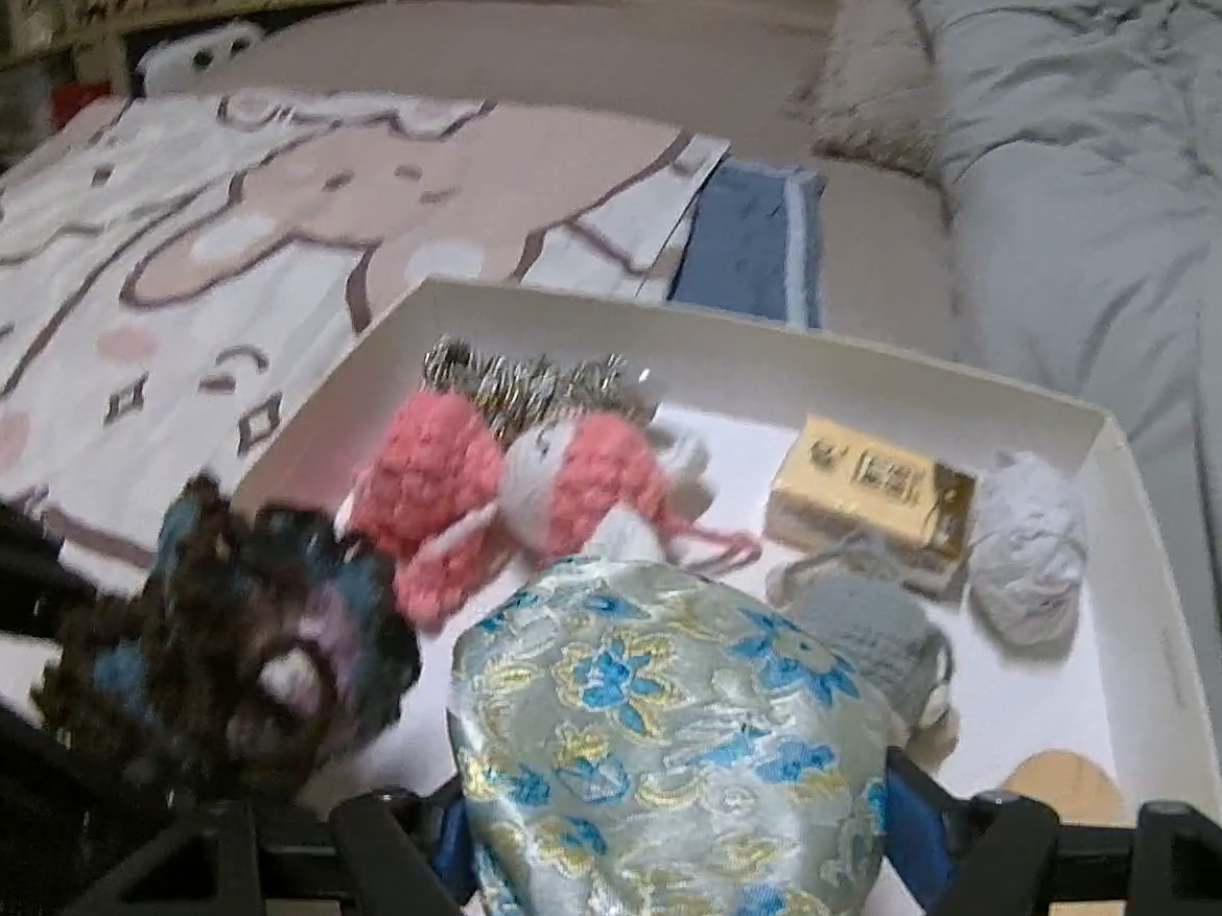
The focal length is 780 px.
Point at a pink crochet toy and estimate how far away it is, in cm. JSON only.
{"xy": [443, 500], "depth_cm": 24.9}
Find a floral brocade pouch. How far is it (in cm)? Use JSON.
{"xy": [670, 765], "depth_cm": 11.3}
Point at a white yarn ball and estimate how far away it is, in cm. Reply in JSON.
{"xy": [1029, 547], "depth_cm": 25.6}
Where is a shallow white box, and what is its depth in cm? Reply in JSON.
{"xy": [1122, 699], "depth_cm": 25.3}
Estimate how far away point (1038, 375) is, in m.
0.362
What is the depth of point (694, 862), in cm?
10.3
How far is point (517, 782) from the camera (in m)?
0.108
